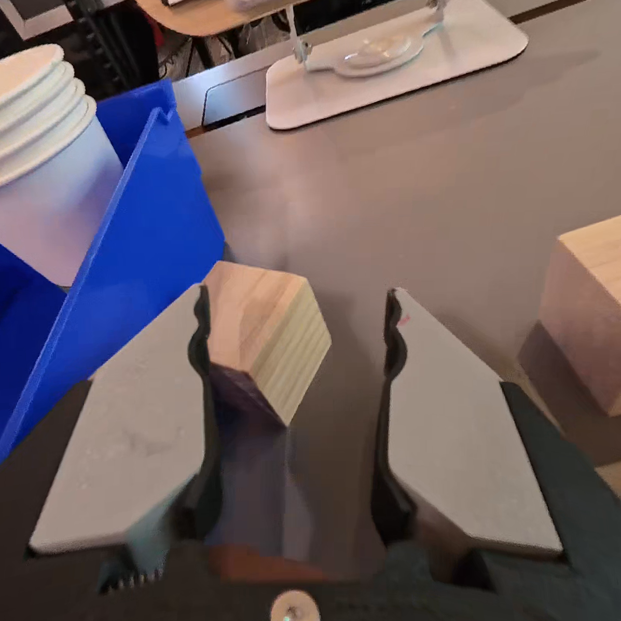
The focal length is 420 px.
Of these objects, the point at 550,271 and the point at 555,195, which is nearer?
the point at 550,271

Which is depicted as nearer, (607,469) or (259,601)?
(259,601)

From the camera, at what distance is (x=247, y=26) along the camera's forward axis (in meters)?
2.397

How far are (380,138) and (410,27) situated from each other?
0.182 metres

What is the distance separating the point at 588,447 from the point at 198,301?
5.85 inches

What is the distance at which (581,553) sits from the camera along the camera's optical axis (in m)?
0.060

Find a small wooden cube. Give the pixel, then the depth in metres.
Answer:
(270, 329), 0.164 metres

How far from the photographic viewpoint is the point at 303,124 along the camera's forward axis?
1.226ft

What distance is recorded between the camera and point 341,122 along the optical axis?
1.185ft

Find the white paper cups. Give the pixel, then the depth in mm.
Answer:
(0, 162), 174 mm

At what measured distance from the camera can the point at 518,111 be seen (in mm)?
300

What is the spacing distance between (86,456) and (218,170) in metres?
0.332

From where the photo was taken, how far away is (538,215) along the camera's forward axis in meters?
0.234

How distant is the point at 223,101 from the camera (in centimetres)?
46.3

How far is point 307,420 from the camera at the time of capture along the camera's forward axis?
19.2 centimetres

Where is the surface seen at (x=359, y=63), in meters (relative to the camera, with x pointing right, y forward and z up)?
(0.044, 0.396, 0.227)

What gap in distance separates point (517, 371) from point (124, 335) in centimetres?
16.0

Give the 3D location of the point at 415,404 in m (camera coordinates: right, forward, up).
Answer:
(0.021, 0.086, -0.019)

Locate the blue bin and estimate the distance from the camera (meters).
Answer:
(135, 238), 0.166 meters
